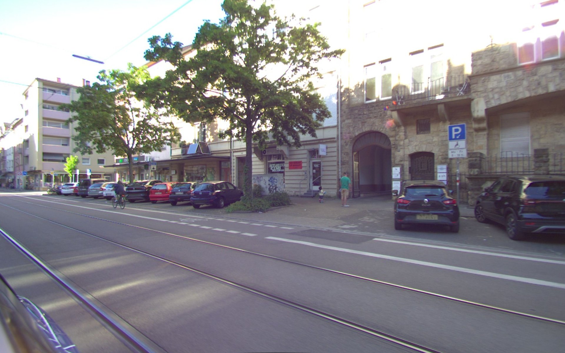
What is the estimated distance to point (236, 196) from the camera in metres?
17.8

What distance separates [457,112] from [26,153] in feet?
224

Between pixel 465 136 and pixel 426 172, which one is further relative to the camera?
pixel 426 172

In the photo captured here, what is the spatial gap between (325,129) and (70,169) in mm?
46499

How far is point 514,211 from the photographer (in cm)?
757

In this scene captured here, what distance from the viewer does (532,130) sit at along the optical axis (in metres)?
12.8

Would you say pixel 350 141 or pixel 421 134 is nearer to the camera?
pixel 421 134

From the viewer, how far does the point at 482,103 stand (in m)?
12.9

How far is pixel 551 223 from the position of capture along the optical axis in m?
6.53

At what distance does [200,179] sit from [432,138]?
21.9 m

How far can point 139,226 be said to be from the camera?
10122 millimetres

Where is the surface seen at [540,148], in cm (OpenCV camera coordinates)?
(1127, -112, 1263)

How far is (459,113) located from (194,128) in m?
23.5

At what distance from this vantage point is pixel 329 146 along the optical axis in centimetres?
1946

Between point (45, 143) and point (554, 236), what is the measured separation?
6241cm

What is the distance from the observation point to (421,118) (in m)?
15.8

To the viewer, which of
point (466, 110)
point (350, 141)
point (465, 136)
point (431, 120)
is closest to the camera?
point (465, 136)

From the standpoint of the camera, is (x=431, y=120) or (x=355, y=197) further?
(x=355, y=197)

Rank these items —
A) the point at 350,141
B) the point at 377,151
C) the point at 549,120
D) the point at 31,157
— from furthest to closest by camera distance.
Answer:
1. the point at 31,157
2. the point at 377,151
3. the point at 350,141
4. the point at 549,120

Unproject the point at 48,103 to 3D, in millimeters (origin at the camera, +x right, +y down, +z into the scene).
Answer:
(-38152, -11669, 48688)

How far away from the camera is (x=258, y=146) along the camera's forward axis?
19.3 m

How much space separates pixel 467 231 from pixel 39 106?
59.9 m

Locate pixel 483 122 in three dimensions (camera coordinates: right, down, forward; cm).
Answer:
(930, -231, 1327)
